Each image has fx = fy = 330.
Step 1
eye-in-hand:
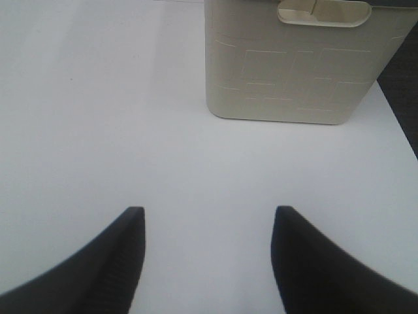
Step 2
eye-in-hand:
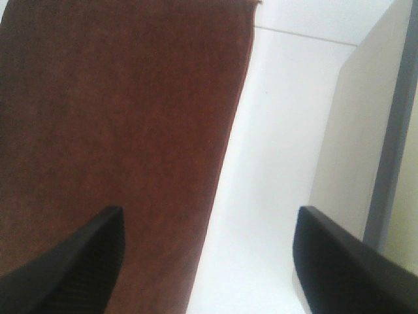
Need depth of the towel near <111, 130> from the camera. About 40.0 centimeters.
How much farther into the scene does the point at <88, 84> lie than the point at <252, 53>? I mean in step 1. About 12.8 centimeters.
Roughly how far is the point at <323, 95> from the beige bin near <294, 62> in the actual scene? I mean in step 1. About 7.0 centimeters.
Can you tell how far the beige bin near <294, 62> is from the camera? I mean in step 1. About 36.1 centimeters.
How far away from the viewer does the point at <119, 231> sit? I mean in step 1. About 9.5 centimeters.
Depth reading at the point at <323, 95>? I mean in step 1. About 40.4 centimeters.
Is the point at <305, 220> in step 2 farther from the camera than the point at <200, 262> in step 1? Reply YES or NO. NO.
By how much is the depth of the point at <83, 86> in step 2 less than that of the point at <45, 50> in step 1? 11.5 centimeters.
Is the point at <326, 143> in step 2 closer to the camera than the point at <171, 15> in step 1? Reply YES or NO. YES.
